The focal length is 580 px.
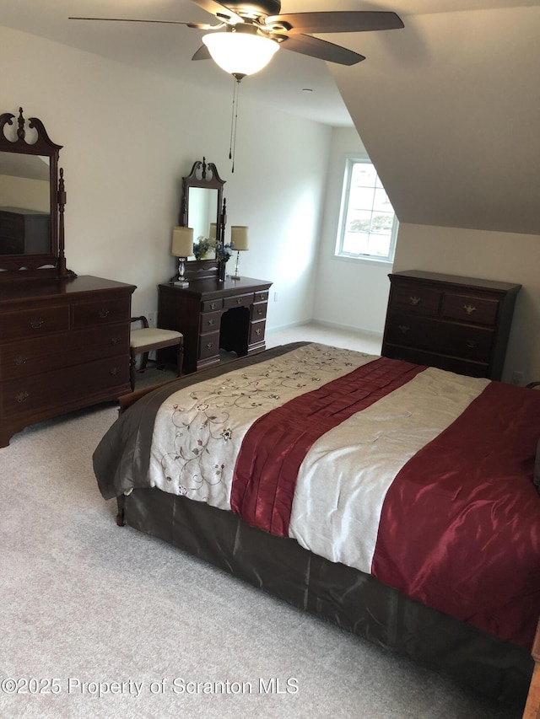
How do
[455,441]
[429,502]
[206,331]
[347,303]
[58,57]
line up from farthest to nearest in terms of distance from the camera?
1. [347,303]
2. [206,331]
3. [58,57]
4. [455,441]
5. [429,502]

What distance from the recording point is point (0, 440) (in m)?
3.37

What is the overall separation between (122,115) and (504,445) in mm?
3577

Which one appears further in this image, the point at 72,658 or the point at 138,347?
the point at 138,347

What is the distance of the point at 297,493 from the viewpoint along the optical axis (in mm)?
2064

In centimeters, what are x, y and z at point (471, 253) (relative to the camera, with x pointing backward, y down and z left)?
(-460, -84, -159)

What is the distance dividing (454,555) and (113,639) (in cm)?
121

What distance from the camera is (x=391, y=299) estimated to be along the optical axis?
14.8 feet

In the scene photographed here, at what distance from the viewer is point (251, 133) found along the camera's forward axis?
18.3ft

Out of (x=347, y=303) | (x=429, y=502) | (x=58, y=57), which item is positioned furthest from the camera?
(x=347, y=303)

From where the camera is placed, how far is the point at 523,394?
9.37ft

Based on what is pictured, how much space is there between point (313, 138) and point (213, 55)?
4.49 metres

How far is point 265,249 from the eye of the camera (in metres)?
6.23

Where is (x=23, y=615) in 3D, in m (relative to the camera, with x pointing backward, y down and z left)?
(-2.12, 0.93, 0.90)

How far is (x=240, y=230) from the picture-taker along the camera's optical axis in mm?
5438

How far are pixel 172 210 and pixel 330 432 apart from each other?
331 centimetres

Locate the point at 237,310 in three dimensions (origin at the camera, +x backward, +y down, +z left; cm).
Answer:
(-549, -46, 31)

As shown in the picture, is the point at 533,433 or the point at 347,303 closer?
the point at 533,433

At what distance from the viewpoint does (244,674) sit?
195 centimetres

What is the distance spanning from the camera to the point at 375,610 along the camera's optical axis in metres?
2.01

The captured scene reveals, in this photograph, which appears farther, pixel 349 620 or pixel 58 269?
pixel 58 269

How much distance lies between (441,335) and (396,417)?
2.07 m

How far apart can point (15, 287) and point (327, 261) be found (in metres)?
4.31
